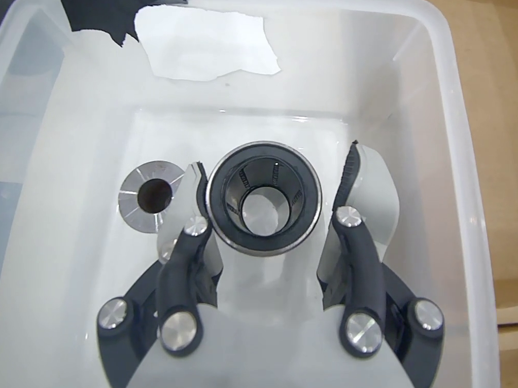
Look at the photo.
Q1. Give me the width of the torn white paper label, please.
A1. Close to 7 cm.

